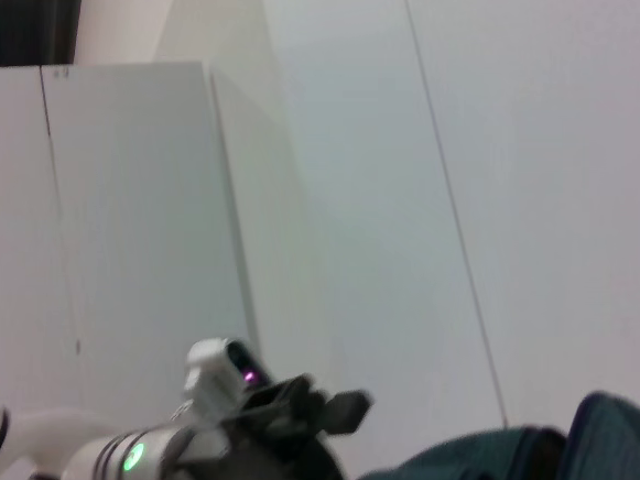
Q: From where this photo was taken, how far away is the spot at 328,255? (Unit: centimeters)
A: 99.4cm
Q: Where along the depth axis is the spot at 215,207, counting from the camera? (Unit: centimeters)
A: 141.5cm
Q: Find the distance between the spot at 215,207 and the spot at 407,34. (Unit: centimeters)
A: 73.8cm
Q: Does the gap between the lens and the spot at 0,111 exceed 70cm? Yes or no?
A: Yes
